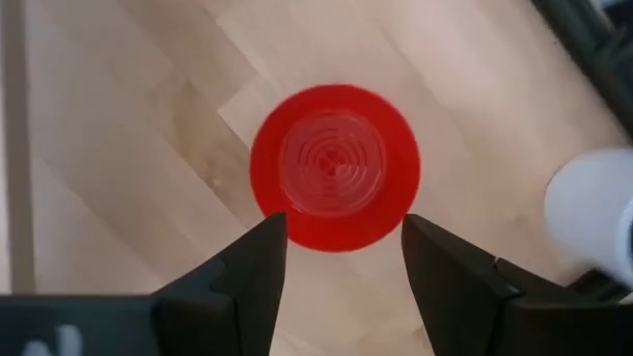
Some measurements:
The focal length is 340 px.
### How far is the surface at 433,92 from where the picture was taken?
0.283 m.

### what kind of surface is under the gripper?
It's a light wooden surface with visible plank seams.

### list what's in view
red round object, black gripper fingers, white rounded object, dark bar, wooden surface

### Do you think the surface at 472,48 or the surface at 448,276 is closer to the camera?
The surface at 448,276.

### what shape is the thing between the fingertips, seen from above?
It looks circular, with concentric rings in the middle.

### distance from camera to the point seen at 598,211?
0.248 m.

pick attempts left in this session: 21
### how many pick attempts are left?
There are 21 pick attempts left in this session.

